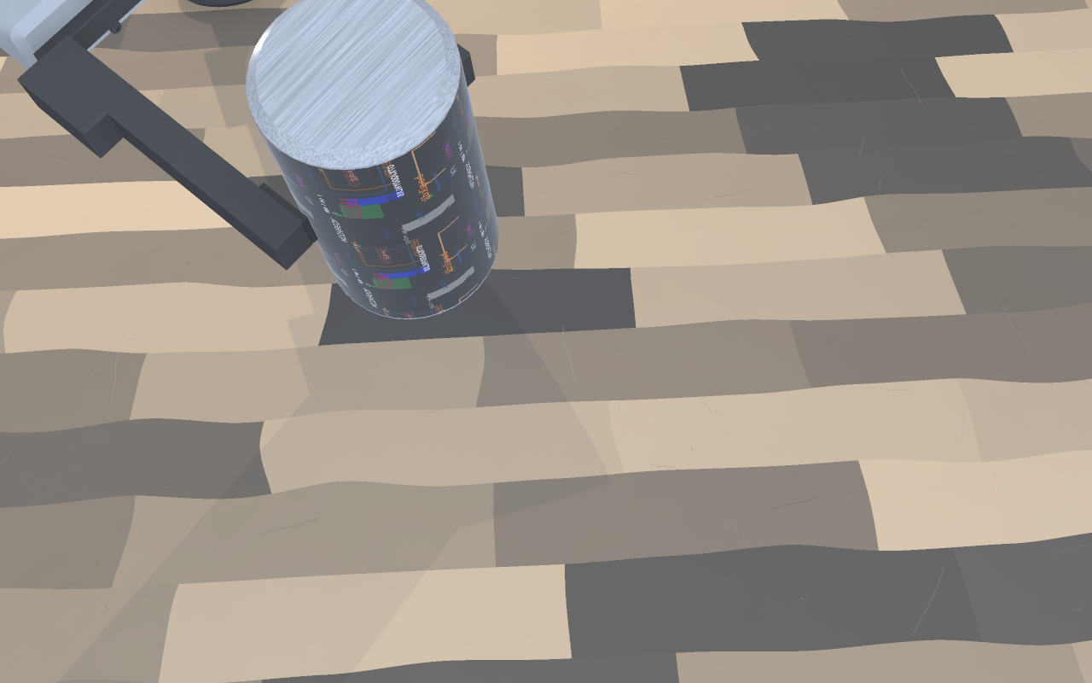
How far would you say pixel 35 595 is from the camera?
1.855 ft

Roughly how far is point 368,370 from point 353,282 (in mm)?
179

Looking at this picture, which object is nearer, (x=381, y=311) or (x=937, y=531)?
(x=381, y=311)

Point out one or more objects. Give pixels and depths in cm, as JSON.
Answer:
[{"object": "can", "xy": [379, 149], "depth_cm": 39.8}]

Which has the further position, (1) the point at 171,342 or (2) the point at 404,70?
(1) the point at 171,342

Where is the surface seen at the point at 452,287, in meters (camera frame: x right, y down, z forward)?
(-0.034, -0.020, 0.491)

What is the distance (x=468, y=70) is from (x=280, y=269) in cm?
27.2

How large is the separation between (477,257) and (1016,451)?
0.278m

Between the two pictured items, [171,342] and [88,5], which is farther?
[171,342]

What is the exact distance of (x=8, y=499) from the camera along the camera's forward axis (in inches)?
23.80

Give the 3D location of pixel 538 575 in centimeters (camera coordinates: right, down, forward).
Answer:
(-0.3, 9.8, 56.6)

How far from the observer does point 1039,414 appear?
0.626m

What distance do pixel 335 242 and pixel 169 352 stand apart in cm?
25.1

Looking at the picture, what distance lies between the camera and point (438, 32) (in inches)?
16.15

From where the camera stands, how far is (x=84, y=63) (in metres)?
0.478

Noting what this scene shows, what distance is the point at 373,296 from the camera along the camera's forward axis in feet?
1.605

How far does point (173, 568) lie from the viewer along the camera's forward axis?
0.574 metres

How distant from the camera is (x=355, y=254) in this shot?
457mm
